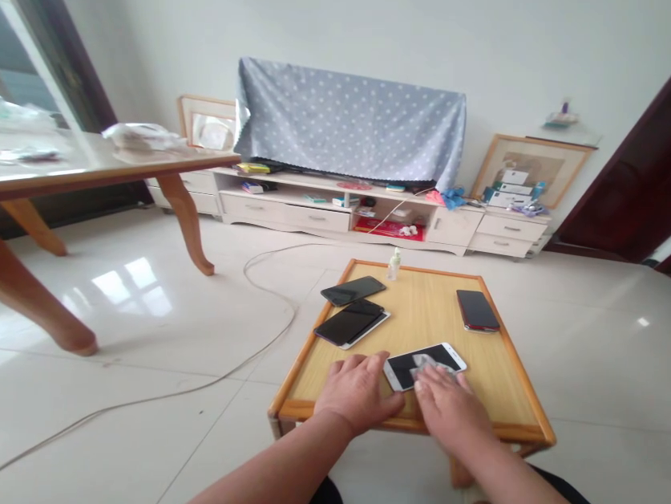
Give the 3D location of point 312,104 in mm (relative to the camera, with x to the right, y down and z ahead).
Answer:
(-113, -1167, 1624)

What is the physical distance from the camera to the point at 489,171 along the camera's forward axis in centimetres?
169.1

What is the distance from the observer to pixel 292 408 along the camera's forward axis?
16.01 inches

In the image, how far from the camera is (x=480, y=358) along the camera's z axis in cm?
45.9

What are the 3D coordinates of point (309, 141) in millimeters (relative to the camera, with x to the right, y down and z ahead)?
(-147, -946, 1765)

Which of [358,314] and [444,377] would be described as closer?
[444,377]

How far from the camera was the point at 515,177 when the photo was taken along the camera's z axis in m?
1.537

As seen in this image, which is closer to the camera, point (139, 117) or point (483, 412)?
point (483, 412)

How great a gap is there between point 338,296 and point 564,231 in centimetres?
217.5

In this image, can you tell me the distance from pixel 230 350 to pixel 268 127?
170.6cm

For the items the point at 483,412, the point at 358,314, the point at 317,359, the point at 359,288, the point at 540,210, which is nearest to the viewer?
the point at 483,412

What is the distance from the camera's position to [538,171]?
1590mm

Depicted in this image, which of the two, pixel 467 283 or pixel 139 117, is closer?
pixel 467 283

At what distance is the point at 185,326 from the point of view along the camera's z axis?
4.073 feet

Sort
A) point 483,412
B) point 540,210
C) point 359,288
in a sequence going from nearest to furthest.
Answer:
point 483,412, point 359,288, point 540,210

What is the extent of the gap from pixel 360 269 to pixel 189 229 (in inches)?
35.83

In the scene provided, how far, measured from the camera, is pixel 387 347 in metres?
0.497

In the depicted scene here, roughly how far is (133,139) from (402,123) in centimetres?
127.9

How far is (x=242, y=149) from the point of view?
77.86 inches

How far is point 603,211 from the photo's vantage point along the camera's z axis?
1577 millimetres

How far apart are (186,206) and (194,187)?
3.225 feet

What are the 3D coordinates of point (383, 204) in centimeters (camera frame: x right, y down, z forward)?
(38.4, -49.8, 198.0)

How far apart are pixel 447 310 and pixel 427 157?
1.448 metres
